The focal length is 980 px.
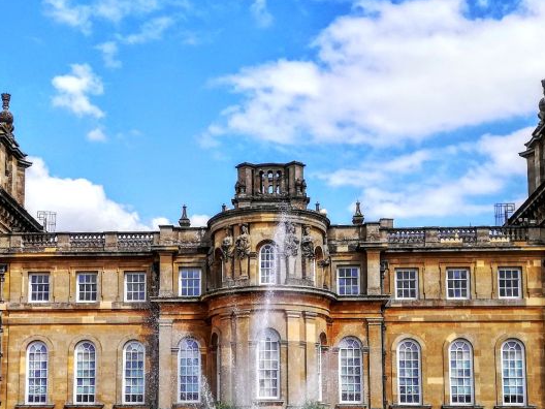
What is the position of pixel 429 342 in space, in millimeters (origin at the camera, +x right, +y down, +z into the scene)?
(6403, 5603, 39517)

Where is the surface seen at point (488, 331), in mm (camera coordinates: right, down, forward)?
(8789, 5138, 39495)

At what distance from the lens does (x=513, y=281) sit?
3999 centimetres

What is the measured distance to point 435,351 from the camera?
129ft

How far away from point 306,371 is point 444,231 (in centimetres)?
869

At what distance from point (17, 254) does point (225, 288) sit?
941 centimetres

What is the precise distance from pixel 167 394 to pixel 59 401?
4.65 metres

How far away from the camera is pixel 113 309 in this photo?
133 feet

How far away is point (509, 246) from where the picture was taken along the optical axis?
39922 mm

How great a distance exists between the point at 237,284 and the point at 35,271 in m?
9.23

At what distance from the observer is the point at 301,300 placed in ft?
123

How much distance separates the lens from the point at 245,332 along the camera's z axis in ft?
123

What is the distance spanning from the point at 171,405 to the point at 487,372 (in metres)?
12.8

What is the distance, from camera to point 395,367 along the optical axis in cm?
3934

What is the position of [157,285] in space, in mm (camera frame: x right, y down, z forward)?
(-4811, 3392, 40847)

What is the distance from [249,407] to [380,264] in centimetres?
818

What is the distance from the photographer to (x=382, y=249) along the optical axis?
40145 millimetres

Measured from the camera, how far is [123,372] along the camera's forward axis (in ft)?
132
